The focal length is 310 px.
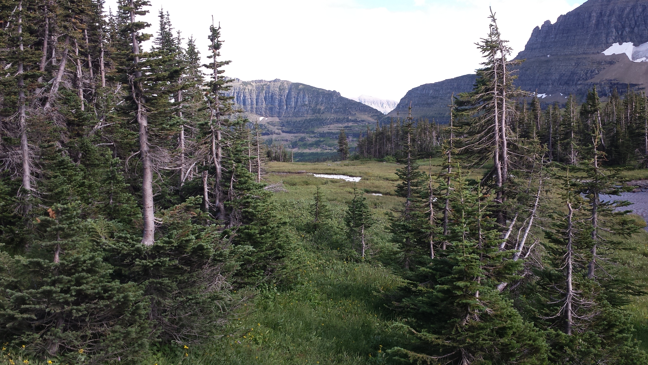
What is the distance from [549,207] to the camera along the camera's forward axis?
9.38 m

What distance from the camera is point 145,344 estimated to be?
20.3 feet

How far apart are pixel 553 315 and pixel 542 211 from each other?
13.4 ft

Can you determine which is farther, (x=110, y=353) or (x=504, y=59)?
(x=504, y=59)

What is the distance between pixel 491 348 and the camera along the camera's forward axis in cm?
601

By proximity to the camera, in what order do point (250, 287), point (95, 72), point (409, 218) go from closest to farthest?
point (250, 287)
point (409, 218)
point (95, 72)

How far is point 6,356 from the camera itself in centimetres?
517

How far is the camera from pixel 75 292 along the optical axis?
225 inches

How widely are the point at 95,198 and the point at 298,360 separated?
9805mm

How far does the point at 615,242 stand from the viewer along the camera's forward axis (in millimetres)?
7430

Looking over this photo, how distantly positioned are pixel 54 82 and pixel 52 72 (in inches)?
88.0

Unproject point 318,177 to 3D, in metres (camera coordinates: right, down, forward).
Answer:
(-1.12, -1.04, 61.94)

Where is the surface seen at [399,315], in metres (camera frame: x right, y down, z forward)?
(2.70, 4.74, 11.25)

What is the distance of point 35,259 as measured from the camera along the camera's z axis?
17.5ft

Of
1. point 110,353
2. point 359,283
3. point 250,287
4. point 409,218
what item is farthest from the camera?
point 409,218

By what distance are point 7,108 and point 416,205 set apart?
18543mm

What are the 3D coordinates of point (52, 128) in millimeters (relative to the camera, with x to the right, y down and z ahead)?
(-12718, -2514, 14711)

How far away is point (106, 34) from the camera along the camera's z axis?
86.5 ft

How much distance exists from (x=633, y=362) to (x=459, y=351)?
11.5ft

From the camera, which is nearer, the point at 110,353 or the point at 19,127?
the point at 110,353

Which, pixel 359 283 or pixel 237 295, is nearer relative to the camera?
pixel 237 295

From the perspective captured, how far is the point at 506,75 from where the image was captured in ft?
39.9

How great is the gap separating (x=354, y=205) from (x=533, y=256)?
1153cm
